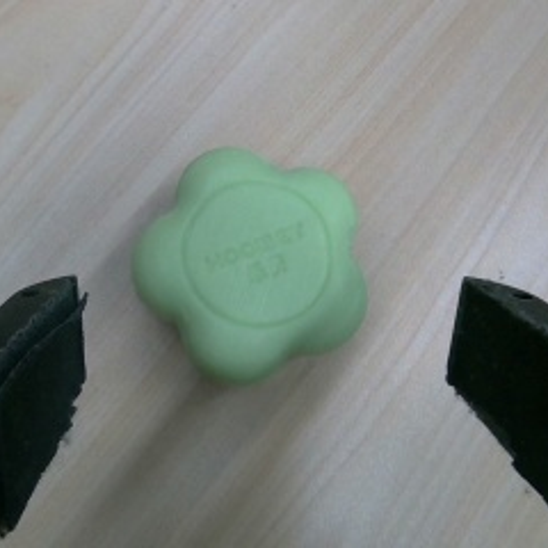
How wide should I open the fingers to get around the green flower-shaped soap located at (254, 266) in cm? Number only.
5.8
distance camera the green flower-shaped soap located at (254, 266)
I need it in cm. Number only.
12.7
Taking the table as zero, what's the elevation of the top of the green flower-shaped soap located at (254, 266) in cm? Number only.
3.7
